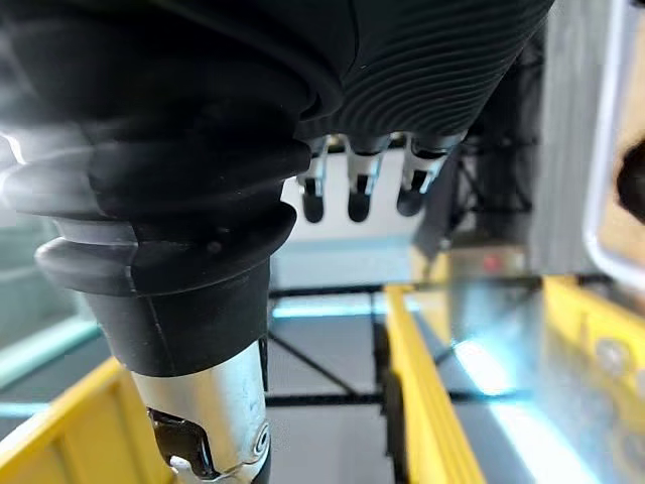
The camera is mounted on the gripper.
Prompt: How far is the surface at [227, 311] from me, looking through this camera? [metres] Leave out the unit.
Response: 0.073

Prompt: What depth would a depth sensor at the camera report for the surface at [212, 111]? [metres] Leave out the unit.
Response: 0.052

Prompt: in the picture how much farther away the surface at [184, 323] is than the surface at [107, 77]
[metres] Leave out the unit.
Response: 0.025

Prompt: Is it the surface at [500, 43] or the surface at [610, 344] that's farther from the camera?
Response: surface at [610, 344]

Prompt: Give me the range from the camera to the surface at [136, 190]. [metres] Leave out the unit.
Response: 0.051

